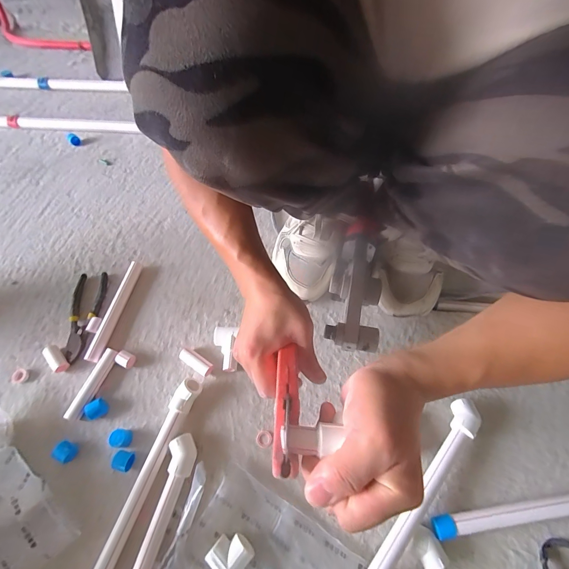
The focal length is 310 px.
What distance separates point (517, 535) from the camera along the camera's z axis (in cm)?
38.3

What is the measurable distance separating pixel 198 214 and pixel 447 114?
0.28 meters

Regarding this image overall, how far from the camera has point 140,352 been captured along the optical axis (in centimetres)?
50.1

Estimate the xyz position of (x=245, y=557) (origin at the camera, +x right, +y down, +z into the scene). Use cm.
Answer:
(-4.4, 30.8, 36.1)

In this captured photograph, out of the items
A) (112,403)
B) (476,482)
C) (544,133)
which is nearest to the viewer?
(544,133)

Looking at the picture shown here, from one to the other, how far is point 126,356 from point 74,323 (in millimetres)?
115

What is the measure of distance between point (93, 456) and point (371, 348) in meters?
0.40

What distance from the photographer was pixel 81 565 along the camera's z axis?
1.218ft

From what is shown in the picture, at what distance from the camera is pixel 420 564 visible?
0.37m

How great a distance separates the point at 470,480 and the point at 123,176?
83.4 centimetres

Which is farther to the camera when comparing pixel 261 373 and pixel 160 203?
pixel 160 203

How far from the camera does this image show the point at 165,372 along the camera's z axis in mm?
487

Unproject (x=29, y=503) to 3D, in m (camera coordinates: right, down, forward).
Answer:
(-0.304, 0.261, 0.383)

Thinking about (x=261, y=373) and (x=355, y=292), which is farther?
(x=355, y=292)

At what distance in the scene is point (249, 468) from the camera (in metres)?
0.42

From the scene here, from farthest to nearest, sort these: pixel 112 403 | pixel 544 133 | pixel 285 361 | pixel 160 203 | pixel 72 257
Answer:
pixel 160 203 → pixel 72 257 → pixel 112 403 → pixel 285 361 → pixel 544 133

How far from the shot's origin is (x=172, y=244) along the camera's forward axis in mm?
604

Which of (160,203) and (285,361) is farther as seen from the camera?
(160,203)

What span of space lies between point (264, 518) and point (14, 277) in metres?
0.59

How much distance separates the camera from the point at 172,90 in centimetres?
14.9

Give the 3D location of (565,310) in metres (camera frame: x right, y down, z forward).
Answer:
(0.222, 0.020, 0.244)

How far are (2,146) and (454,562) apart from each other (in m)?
1.17

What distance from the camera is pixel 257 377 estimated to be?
0.32 meters
